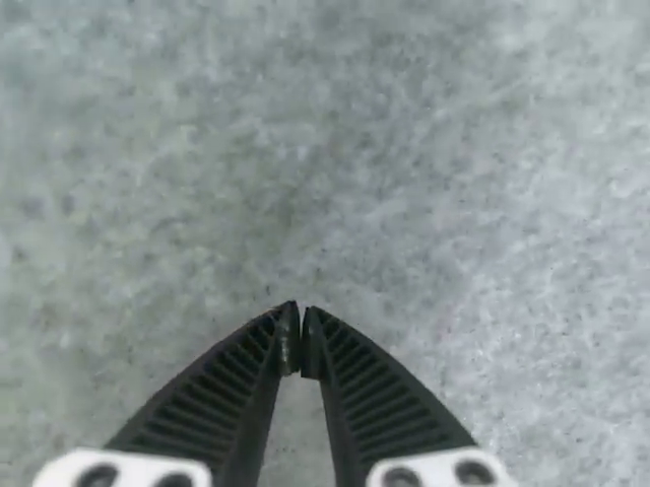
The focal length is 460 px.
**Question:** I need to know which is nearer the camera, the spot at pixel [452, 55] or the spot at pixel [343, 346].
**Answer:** The spot at pixel [343, 346].

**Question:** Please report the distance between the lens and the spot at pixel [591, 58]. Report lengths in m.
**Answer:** 0.137 m.

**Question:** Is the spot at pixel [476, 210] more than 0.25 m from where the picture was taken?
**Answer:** No.

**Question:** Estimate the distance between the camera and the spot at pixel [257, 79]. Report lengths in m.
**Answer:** 0.130 m.

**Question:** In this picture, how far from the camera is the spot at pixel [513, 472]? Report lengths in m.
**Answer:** 0.152 m.

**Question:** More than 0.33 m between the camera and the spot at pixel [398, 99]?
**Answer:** No.

